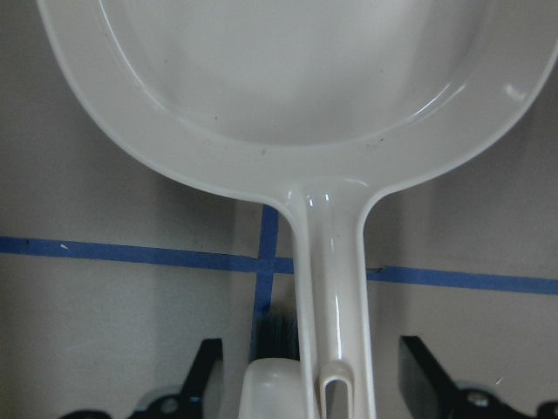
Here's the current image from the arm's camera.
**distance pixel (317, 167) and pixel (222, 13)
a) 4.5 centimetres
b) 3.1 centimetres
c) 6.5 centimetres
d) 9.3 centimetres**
d)

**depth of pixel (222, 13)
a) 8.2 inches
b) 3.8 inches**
a)

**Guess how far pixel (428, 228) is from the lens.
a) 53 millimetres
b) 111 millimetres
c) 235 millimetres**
c)

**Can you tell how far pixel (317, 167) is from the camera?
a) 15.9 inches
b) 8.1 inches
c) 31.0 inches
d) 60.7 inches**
b)

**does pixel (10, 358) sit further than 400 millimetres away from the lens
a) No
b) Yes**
a)

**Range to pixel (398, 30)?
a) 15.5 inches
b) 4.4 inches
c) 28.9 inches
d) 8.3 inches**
d)

